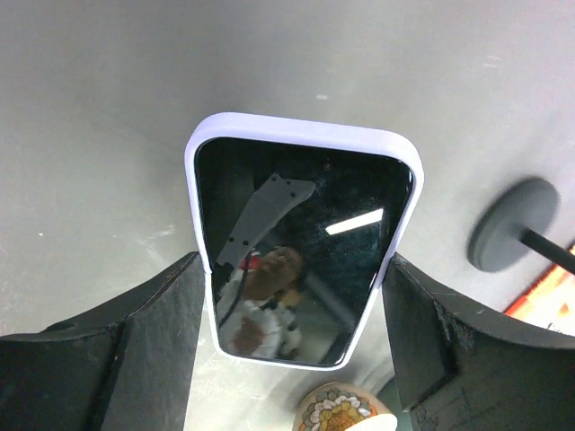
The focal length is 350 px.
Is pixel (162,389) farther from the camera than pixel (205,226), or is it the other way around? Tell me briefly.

Pixel (205,226) is deeper.

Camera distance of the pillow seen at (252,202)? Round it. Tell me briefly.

I can't tell, because I don't see any pillow.

